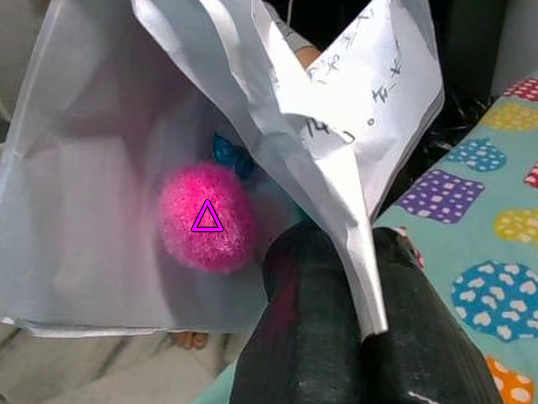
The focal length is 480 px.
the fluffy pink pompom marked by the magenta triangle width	19 mm.
